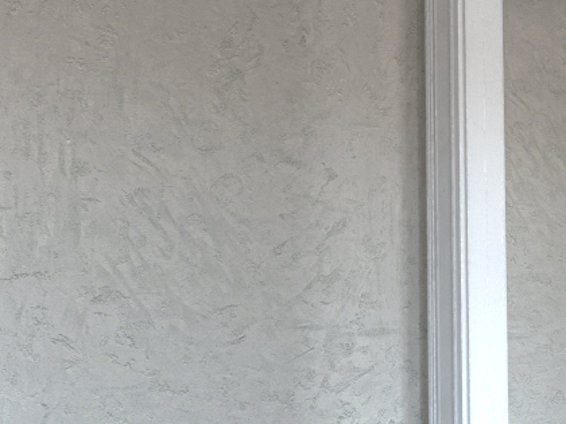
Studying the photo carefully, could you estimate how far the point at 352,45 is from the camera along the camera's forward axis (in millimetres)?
4446

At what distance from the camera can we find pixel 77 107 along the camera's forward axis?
391cm

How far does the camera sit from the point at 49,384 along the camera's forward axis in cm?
376

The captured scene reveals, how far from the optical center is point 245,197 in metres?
4.16

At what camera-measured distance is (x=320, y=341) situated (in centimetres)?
423

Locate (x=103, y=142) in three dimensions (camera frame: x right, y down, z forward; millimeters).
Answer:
(-557, -218, 3939)

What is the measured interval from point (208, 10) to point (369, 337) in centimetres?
127

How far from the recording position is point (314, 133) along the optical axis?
432 cm

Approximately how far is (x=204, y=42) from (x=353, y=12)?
2.07 ft

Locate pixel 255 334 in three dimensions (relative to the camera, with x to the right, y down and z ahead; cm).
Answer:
(-9, 42, 411)

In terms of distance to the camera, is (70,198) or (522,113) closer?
(70,198)

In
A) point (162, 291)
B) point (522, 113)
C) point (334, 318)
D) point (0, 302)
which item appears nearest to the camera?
point (0, 302)

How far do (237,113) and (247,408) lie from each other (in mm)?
1003

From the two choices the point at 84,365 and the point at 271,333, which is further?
the point at 271,333

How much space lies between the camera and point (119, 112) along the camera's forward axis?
13.1 ft

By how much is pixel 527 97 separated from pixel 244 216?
1.41m

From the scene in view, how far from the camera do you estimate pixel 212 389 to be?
4013 mm

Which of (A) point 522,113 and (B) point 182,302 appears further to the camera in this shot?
(A) point 522,113

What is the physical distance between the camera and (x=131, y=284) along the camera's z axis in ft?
12.9

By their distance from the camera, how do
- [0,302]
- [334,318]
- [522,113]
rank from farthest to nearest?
[522,113]
[334,318]
[0,302]

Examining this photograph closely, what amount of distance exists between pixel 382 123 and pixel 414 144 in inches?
6.3

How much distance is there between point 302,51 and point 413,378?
1.26 meters

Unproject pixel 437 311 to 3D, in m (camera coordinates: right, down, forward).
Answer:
(0.56, 0.36, 4.33)
